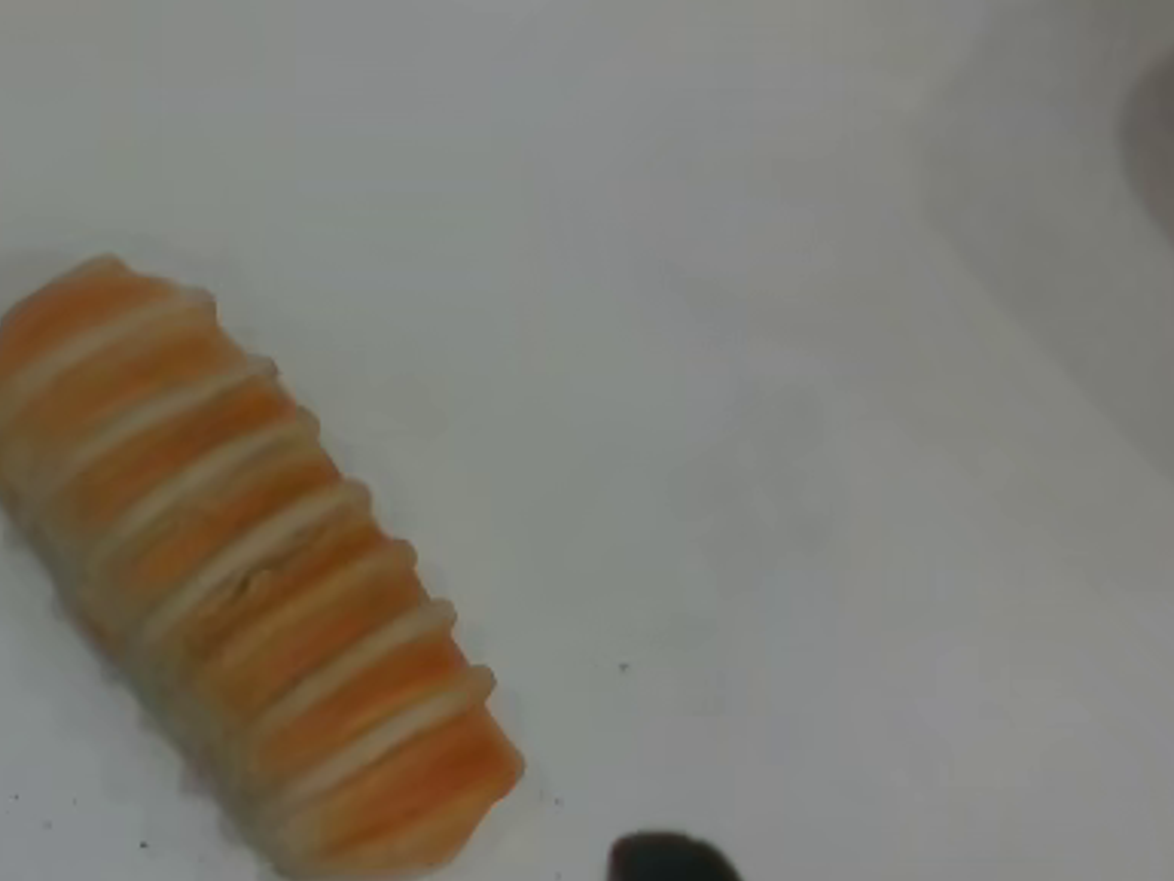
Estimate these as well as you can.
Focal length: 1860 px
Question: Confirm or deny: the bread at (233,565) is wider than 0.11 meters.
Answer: No

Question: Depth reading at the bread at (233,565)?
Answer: 0.306 meters

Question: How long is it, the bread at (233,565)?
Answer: 0.118 meters

